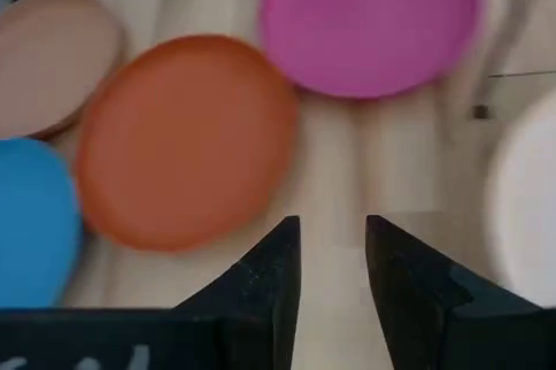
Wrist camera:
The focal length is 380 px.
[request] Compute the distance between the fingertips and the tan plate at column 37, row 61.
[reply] roughly 446 millimeters
